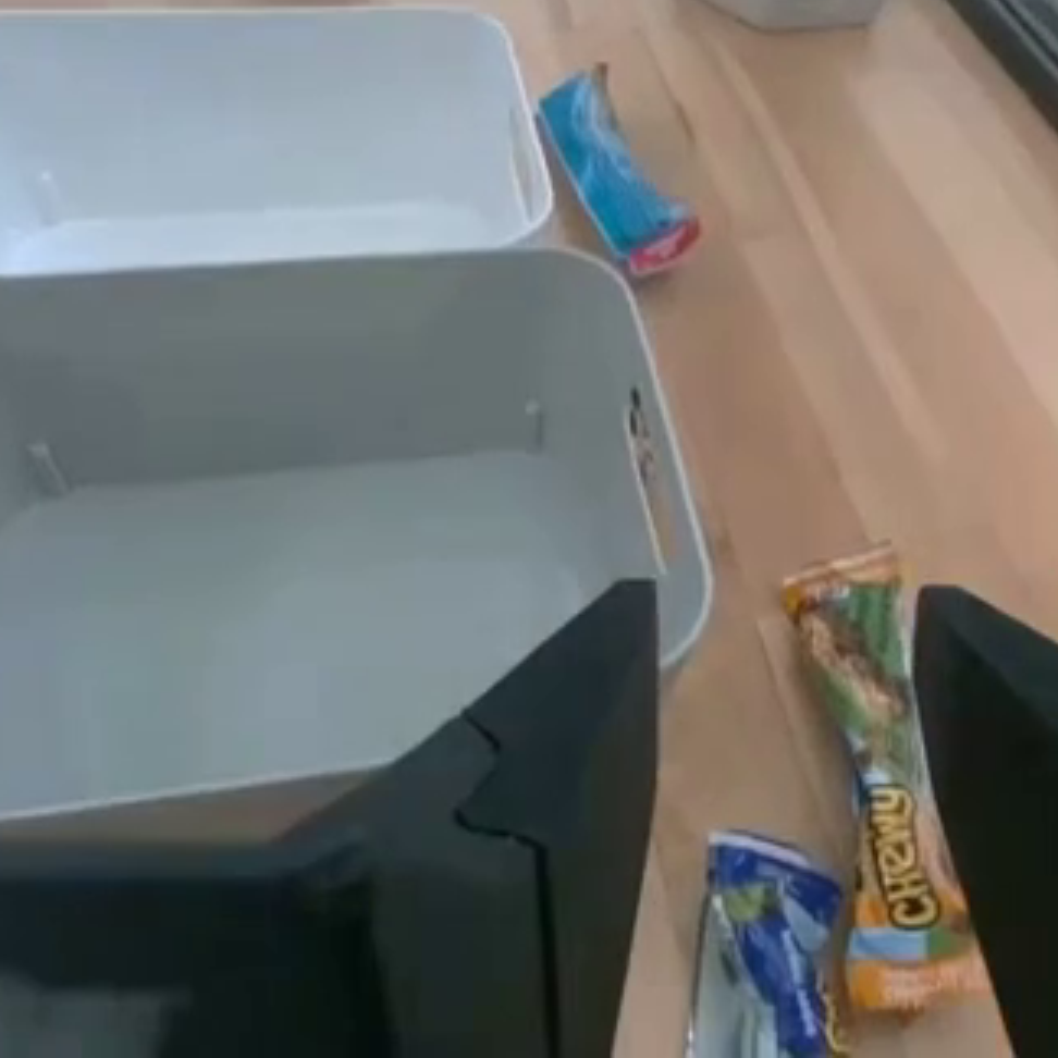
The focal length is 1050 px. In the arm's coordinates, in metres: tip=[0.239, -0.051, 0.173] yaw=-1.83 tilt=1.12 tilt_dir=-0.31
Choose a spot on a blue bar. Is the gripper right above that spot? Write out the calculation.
Blue bar: pixel (762, 945)
Where the gripper would land: below the picture
Gap right in the picture ≈ 0.026 m
Gap up in the picture ≈ 0.026 m
Picture right, in the arm's axes = (cos(yaw), sin(yaw)) = (cos(-1.83), sin(-1.83)) = (-0.256, -0.967)
Picture up, in the arm's axes = (-sin(yaw), cos(yaw)) = (0.967, -0.256)
Move = gap right × picture right + gap up × picture up = 0.026 × (-0.256, -0.967) + 0.026 × (0.967, -0.256) = (0.018, -0.032) m
Goal = tip + move = (0.239, -0.051) + (0.018, -0.032) = (0.257, -0.083) m
Distance to move = √(0.018² + (-0.032)²) = 0.037 m
Lined up (within 0.02 m)? 0.037 ≥ 0.02, so no
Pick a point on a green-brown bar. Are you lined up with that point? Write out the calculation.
Green-brown bar: pixel (863, 765)
Where the gripper would land: below the picture
Gap right in the picture ≈ 0.057 m
Gap up in the picture ≈ 0.074 m
Picture right, in the arm's axes = (cos(yaw), sin(yaw)) = (cos(-1.83), sin(-1.83)) = (-0.256, -0.967)
Picture up, in the arm's axes = (-sin(yaw), cos(yaw)) = (0.967, -0.256)
Move = gap right × picture right + gap up × picture up = 0.057 × (-0.256, -0.967) + 0.074 × (0.967, -0.256) = (0.057, -0.074) m
Goal = tip + move = (0.239, -0.051) + (0.057, -0.074) = (0.296, -0.125) m
Distance to move = √(0.057² + (-0.074)²) = 0.093 m
Lined up (within 0.02 m)? 0.093 ≥ 0.02, so no
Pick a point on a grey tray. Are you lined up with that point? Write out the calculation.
Grey tray: pixel (197, 566)
Where the gripper would land: below the picture
Gap right in the picture ≈ -0.137 m
Gap up in the picture ≈ 0.130 m
Picture right, in the arm's axes = (cos(yaw), sin(yaw)) = (cos(-1.83), sin(-1.83)) = (-0.256, -0.967)
Picture up, in the arm's axes = (-sin(yaw), cos(yaw)) = (0.967, -0.256)
Move = gap right × picture right + gap up × picture up = -0.137 × (-0.256, -0.967) + 0.130 × (0.967, -0.256) = (0.161, 0.099) m
Goal = tip + move = (0.239, -0.051) + (0.161, 0.099) = (0.400, 0.048) m
Distance to move = √(0.161² + 0.099²) = 0.189 m
Lined up (within 0.02 m)? 0.189 ≥ 0.02, so no
